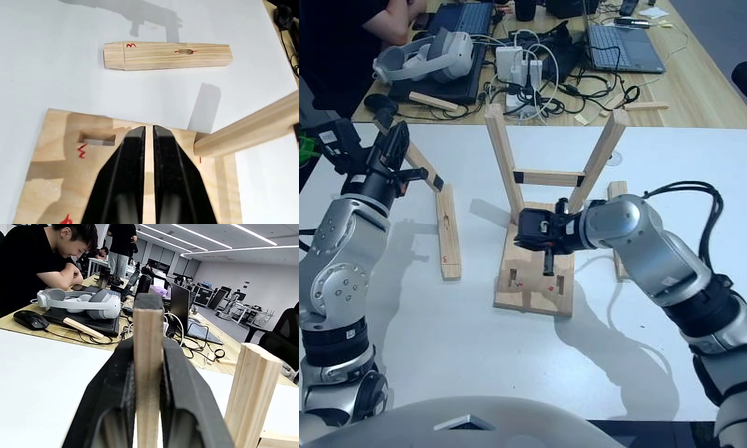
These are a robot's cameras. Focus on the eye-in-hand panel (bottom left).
Say the depth of the held leg at (148, 387). Answer in centimeters. Reply in plain English. -> Close to 7.4 cm.
Which lies at a shorter distance from the camera: the spot at (150, 356) or the spot at (70, 303)? Reply in plain English. -> The spot at (150, 356) is the nearer one.
How much more distant from the viewpoint is the spot at (5, 321) than the spot at (0, 444)? Answer in centimeters. Reply in plain English. -> 26.7 cm more distance.
Which is nearer to us in this shot, the spot at (52, 379) or the spot at (26, 432)? Reply in plain English. -> Looks like the spot at (26, 432).
